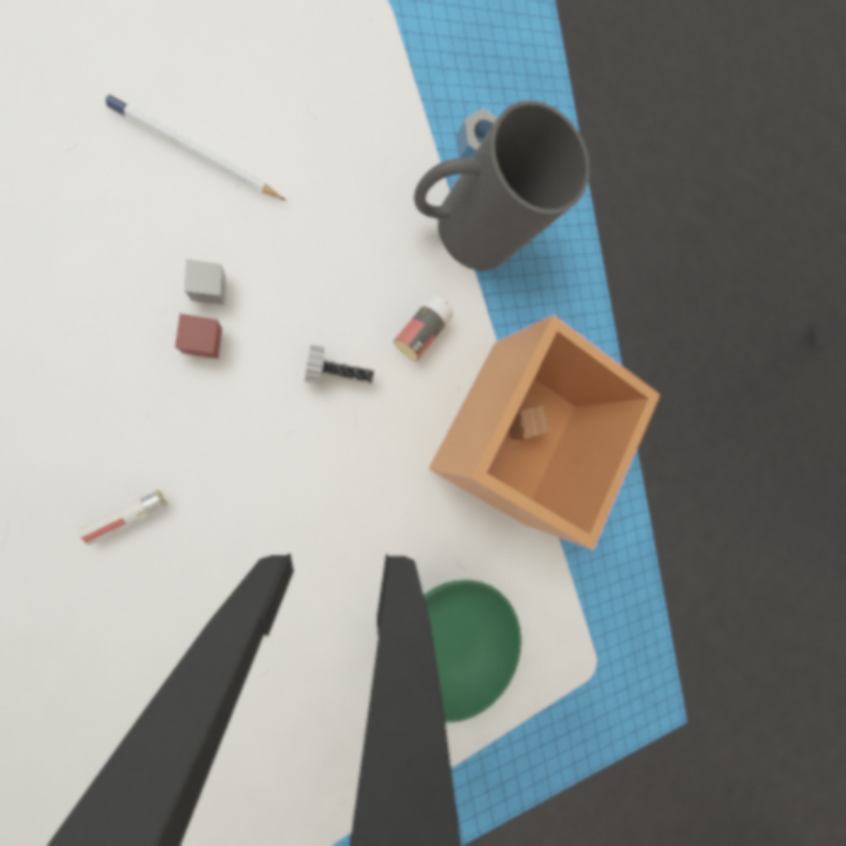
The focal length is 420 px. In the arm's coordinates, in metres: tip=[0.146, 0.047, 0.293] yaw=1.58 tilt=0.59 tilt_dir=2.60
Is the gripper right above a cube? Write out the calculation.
Cube: at (204, 281)
Going straight down, the gripper lands at: (302, 477)
Error right in the image ≈ -0.069 m
Error up in the image ≈ 0.139 m
Image right, in the arm's axes = (cos(yaw), sin(yaw)) = (cos(1.58), sin(1.58)) = (-0.009, 1.000)
Image up, in the arm's axes = (-sin(yaw), cos(yaw)) = (-1.000, -0.009)
Move = error right × image right + error up × image up = -0.069 × (-0.009, 1.000) + 0.139 × (-1.000, -0.009) = (-0.138, -0.070) m
Target = tip + move = (0.146, 0.047) + (-0.138, -0.070) = (0.008, -0.023) m
Length of the move = √((-0.138)² + (-0.070)²) = 0.155 m
Lined up (within 0.02 m)? 0.155 ≥ 0.02, so no
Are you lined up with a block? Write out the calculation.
Block: at (198, 336)
Going straight down, the gripper lands at: (302, 477)
Error right in the image ≈ -0.071 m
Error up in the image ≈ 0.101 m
Image right, in the arm's axes = (cos(yaw), sin(yaw)) = (cos(1.58), sin(1.58)) = (-0.009, 1.000)
Image up, in the arm's axes = (-sin(yaw), cos(yaw)) = (-1.000, -0.009)
Move = error right × image right + error up × image up = -0.071 × (-0.009, 1.000) + 0.101 × (-1.000, -0.009) = (-0.100, -0.072) m
Target = tip + move = (0.146, 0.047) + (-0.100, -0.072) = (0.046, -0.025) m
Length of the move = √((-0.100)² + (-0.072)²) = 0.123 m
Lined up (within 0.02 m)? 0.123 ≥ 0.02, so no
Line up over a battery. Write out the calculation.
Battery: at (423, 328)
Going straight down, the gripper lands at: (302, 477)
Error right in the image ≈ 0.090 m
Error up in the image ≈ 0.118 m
Image right, in the arm's axes = (cos(yaw), sin(yaw)) = (cos(1.58), sin(1.58)) = (-0.009, 1.000)
Image up, in the arm's axes = (-sin(yaw), cos(yaw)) = (-1.000, -0.009)
Move = error right × image right + error up × image up = 0.090 × (-0.009, 1.000) + 0.118 × (-1.000, -0.009) = (-0.119, 0.089) m
Target = tip + move = (0.146, 0.047) + (-0.119, 0.089) = (0.027, 0.136) m
Length of the move = √((-0.119)² + 0.089²) = 0.149 m
Lined up already (within 0.02 m)? 0.149 ≥ 0.02, so no
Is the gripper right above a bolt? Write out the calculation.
Bolt: at (337, 369)
Going straight down, the gripper lands at: (302, 477)
Error right in the image ≈ 0.024 m
Error up in the image ≈ 0.084 m
Image right, in the arm's axes = (cos(yaw), sin(yaw)) = (cos(1.58), sin(1.58)) = (-0.009, 1.000)
Image up, in the arm's axes = (-sin(yaw), cos(yaw)) = (-1.000, -0.009)
Move = error right × image right + error up × image up = 0.024 × (-0.009, 1.000) + 0.084 × (-1.000, -0.009) = (-0.084, 0.023) m
Target = tip + move = (0.146, 0.047) + (-0.084, 0.023) = (0.062, 0.070) m
Length of the move = √((-0.084)² + 0.023²) = 0.087 m
Lined up (within 0.02 m)? 0.087 ≥ 0.02, so no
